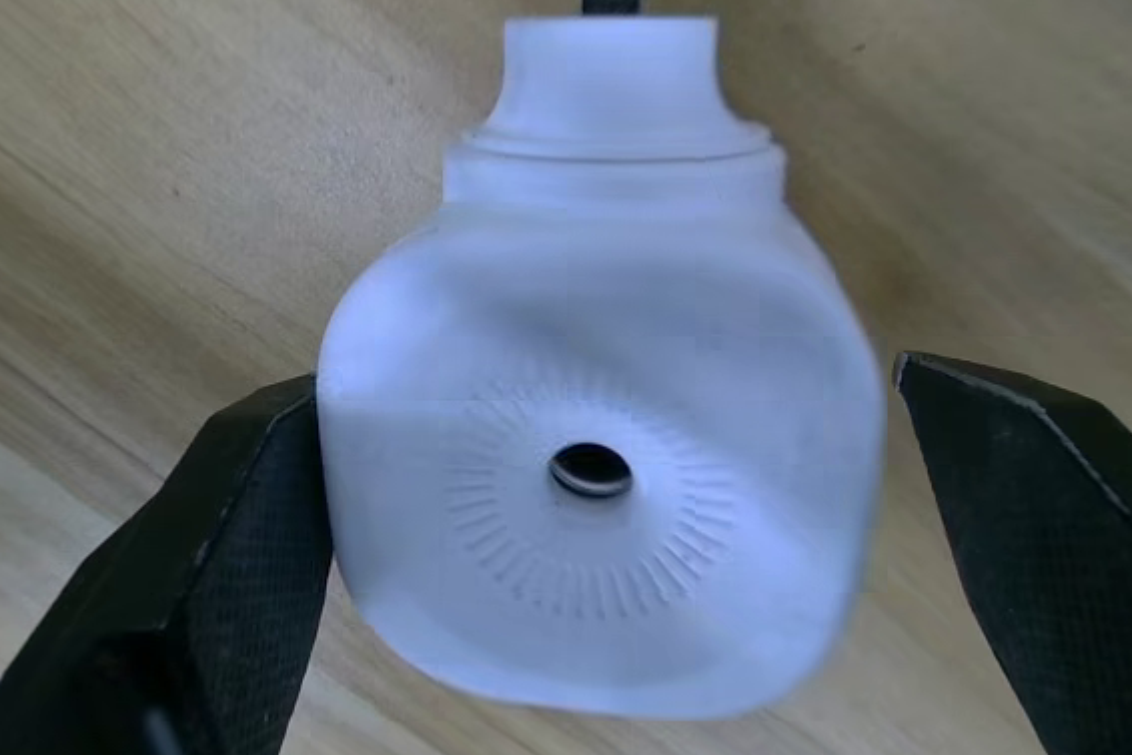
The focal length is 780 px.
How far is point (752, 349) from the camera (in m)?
0.073
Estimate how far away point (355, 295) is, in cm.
7.7
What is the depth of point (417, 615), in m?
0.082
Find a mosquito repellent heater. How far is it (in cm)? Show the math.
Pixel: (598, 493)
Edges: (321, 434), (798, 222)
Size in pixels = √((798 - 321)² + (434 - 222)²) = 522 px
Physical size ≈ 5.4 cm
Depth = focal length × physical size / size in pixels = 780 × 5.4 / 522 = 8.1 cm
